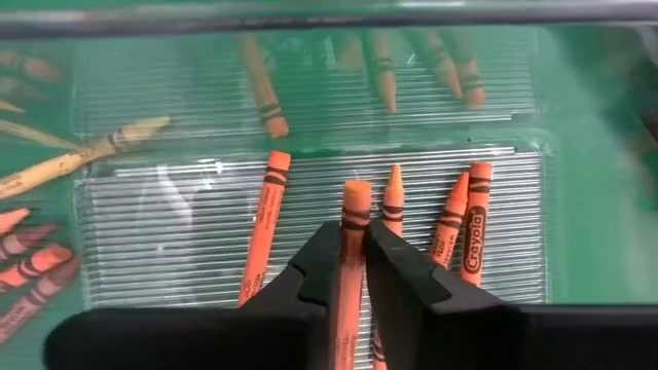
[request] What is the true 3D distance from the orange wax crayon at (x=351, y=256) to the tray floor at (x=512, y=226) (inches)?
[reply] Approximately 3.7 in
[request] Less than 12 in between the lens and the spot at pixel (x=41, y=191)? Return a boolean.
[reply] True
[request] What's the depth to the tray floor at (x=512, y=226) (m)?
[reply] Approximately 0.151 m
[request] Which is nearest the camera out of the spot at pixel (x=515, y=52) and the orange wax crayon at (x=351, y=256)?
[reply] The orange wax crayon at (x=351, y=256)
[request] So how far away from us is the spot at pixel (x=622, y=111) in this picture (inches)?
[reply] Approximately 6.1 in
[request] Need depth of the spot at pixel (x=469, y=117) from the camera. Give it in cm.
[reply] Approximately 15.0 cm
